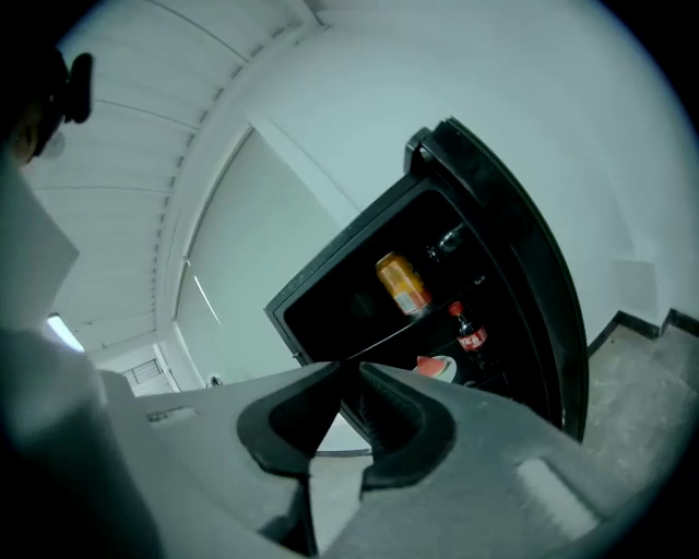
[request] For this image, determine the depth of point (204, 240). Tell me briefly.
[reply] Judging by eye, point (204, 240) is 1277 millimetres from the camera.
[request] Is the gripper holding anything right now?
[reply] No, it looks empty.
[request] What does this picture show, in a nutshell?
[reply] It shows a robotic or hand-held gripper facing an open black cabinet, like a small fridge, stocked with drinks and a plate of food in a pale-walled room.
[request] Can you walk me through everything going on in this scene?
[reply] A tilted, fisheye view looks past a pair of dark gripper fingers toward a black, fridge-like cabinet with its inside exposed. Inside are an orange-yellow can, a clear bottle, a dark bottle with a red cap and red label, and a whitish plate with something reddish-pink on it. Around it are pale walls, a white ribbed ceiling with a lit light, and a grey floor.
[request] How much distance separates the camera from the plate located at (451, 369)? Use a full sentence.
[reply] From where the picture was taken, the plate located at (451, 369) is about 321 millimetres away.
